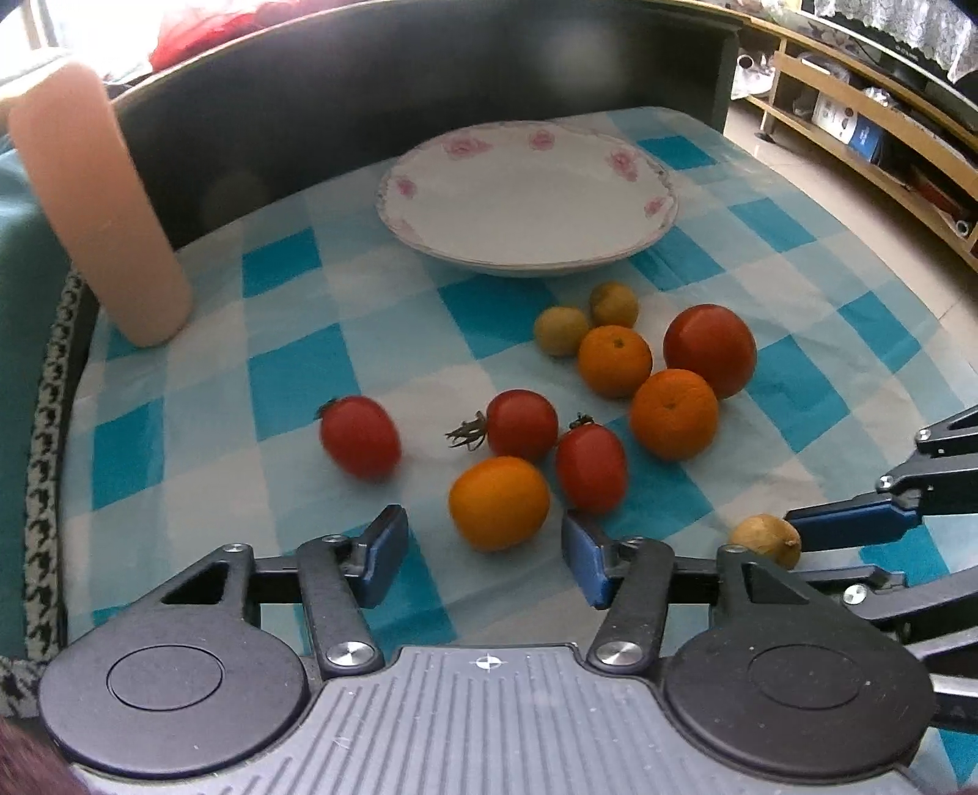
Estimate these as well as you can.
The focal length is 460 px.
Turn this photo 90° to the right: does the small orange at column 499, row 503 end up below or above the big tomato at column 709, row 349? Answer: above
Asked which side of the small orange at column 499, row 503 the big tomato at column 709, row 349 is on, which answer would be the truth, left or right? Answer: right
